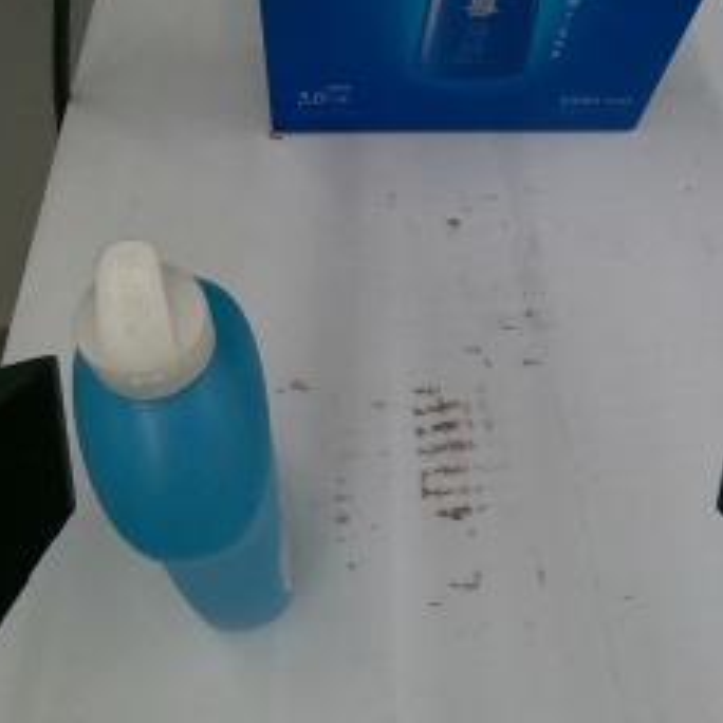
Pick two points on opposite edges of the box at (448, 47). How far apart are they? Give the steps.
Real span ~ 24.3 cm
Endpoints: (264, 47), (673, 47)
Span in pixels = 673 - 264 = 409 px
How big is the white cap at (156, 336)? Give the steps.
Real span ~ 3.2 cm
Endpoints: (93, 288), (202, 372)
Span in pixels = sqrt((202 - 93)**2 + (372 - 288)**2) = 138 px
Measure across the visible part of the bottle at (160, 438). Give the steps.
Real span ~ 4.9 cm
Endpoints: (83, 449), (268, 423)
Span in pixels = sqrt((268 - 83)**2 + (449 - 423)**2) = 187 px
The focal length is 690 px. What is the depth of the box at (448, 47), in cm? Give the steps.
Distance = focal length * real span / span in pixels = 690 * 24.3 / 409 = 41.0 cm
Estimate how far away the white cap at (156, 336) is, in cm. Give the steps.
Distance = focal length * real span / span in pixels = 690 * 3.2 / 138 = 16.0 cm
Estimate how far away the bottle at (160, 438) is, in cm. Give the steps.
Distance = focal length * real span / span in pixels = 690 * 4.9 / 187 = 18.1 cm
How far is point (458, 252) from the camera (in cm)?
41.4
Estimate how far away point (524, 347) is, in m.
0.381
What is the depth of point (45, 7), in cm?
157.7
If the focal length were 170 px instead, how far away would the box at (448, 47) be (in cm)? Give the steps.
Distance = focal length * real span / span in pixels = 170 * 24.3 / 409 = 10.1 cm
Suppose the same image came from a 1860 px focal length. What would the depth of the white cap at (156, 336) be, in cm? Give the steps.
Distance = focal length * real span / span in pixels = 1860 * 3.2 / 138 = 43.1 cm
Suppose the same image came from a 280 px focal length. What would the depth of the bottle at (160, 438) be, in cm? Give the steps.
Distance = focal length * real span / span in pixels = 280 * 4.9 / 187 = 7.3 cm
